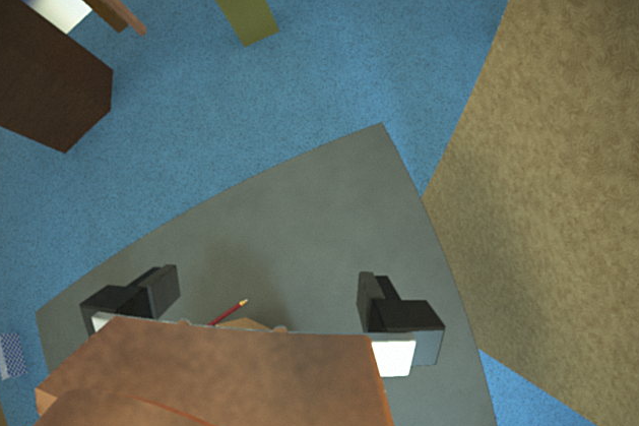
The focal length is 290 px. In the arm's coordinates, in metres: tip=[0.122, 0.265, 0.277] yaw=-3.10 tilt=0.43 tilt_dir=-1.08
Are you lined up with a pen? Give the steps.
Pen: at (227, 313)
Spot straight below the gripper: (334, 284)
Error right in the picture ≈ -0.166 m
Error up in the picture ≈ -0.053 m
Picture right, in the arm's axes = (cos(yaw), sin(yaw)) = (cos(-3.10), sin(-3.10)) = (-0.999, -0.042)
Picture up, in the arm's axes = (-sin(yaw), cos(yaw)) = (0.042, -0.999)
Move = error right * picture right + error up * picture up = -0.166 * (-0.999, -0.042) + (-0.053) * (0.042, -0.999) = (0.164, 0.060) m
New position = tip + move = (0.122, 0.265) + (0.164, 0.060) = (0.286, 0.325) m
Length of the move = sqrt(0.164^2 + 0.060^2) = 0.175 m
Lined up (within 0.02 m)? 0.175 >= 0.02, so no
